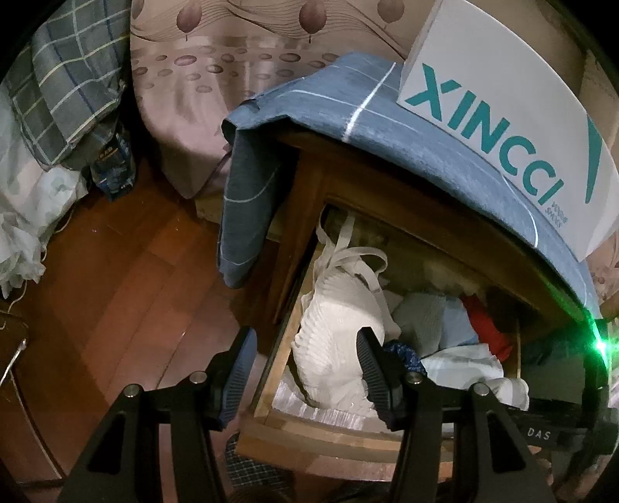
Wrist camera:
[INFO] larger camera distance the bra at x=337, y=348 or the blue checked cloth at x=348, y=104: the bra
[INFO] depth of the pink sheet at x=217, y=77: 363 millimetres
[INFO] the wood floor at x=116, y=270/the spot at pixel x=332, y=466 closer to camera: the spot at pixel x=332, y=466
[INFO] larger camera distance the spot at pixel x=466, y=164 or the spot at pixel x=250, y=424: the spot at pixel x=250, y=424
